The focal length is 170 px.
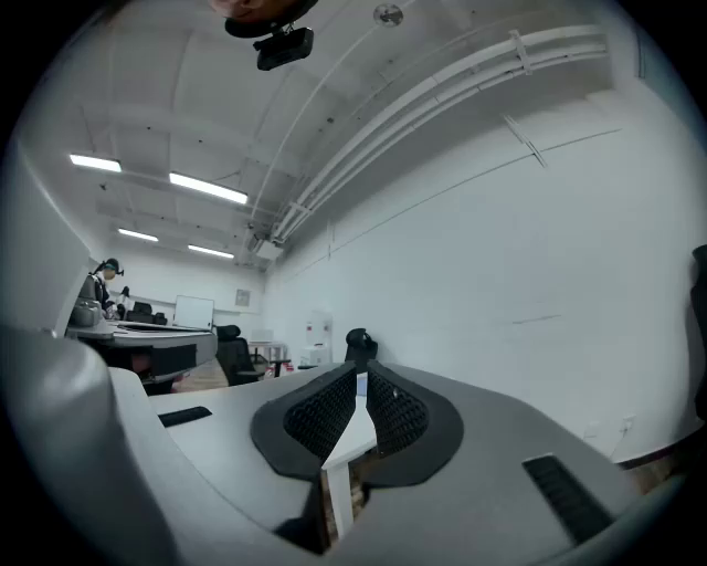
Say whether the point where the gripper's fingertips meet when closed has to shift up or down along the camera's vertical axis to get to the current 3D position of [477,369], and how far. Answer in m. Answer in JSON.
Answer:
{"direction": "down", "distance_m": 0.482}

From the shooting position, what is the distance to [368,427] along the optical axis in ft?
1.55

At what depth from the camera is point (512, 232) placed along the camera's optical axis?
2.679 feet

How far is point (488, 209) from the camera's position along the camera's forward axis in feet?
3.08

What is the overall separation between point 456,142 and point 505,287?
54.27 inches

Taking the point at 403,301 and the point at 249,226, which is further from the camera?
the point at 249,226

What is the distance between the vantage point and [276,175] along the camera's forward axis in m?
2.49

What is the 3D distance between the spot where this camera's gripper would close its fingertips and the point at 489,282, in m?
1.13

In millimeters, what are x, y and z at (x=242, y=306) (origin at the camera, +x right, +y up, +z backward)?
(-3925, -772, -4769)

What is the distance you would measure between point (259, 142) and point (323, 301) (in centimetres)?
261.3

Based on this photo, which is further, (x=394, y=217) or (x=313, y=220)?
(x=313, y=220)

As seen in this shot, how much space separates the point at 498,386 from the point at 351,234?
2032 millimetres

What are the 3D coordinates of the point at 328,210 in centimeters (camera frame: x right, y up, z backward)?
(-57.9, 125.2, -271.6)

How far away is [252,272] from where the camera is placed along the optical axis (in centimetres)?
521.3

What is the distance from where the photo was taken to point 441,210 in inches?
47.82

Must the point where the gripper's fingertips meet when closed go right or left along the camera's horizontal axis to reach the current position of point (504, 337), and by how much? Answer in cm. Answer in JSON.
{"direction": "right", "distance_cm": 83.6}

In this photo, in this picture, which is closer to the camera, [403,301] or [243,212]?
[403,301]

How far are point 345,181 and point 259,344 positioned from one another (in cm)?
303.3

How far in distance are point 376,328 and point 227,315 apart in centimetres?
527.3

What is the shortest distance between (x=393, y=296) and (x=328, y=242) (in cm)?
148.3

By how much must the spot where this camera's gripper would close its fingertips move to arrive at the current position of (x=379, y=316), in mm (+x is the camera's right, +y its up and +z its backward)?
(165, -255, -1407)

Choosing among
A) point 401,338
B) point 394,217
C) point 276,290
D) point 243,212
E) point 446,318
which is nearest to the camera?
point 446,318

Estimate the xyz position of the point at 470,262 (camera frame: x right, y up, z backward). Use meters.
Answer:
(0.724, 0.139, -1.008)

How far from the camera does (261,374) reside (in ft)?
3.47

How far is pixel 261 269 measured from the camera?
214.28 inches

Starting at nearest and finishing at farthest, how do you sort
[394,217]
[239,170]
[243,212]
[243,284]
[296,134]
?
[394,217] → [296,134] → [239,170] → [243,212] → [243,284]

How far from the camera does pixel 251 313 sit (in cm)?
493.2
